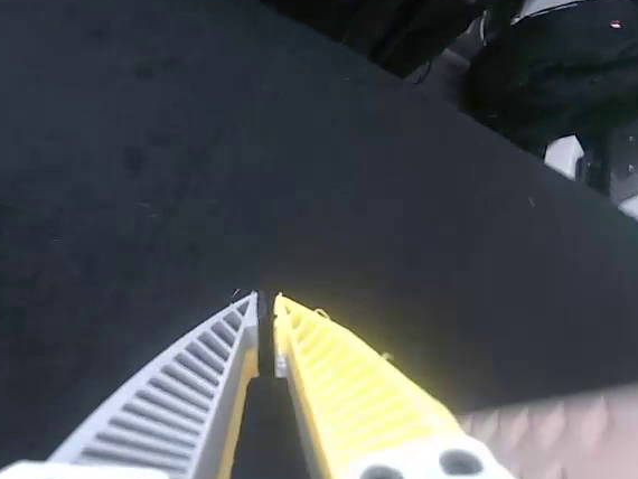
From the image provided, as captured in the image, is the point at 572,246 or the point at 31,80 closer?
the point at 31,80

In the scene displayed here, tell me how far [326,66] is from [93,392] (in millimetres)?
214

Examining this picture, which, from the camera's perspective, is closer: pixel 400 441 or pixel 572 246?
pixel 400 441

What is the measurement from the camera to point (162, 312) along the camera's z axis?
0.222 metres

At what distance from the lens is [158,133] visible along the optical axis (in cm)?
25.2

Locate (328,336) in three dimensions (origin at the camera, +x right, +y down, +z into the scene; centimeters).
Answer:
(0.2, 2.2, 11.7)

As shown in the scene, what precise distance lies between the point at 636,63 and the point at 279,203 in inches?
41.71

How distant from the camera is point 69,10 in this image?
25.9cm

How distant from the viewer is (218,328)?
0.119m

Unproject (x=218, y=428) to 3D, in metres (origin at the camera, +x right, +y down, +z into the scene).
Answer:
(-0.018, 0.034, 0.094)

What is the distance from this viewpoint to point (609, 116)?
1067 millimetres

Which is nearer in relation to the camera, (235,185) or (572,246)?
(235,185)

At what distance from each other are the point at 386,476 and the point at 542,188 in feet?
0.975

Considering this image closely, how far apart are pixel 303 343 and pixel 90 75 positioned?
0.203 metres

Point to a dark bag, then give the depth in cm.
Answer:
[583, 63], 104.0 cm

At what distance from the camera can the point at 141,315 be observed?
0.219 meters

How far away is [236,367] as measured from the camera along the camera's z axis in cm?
10.8

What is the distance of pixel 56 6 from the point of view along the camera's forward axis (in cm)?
25.8
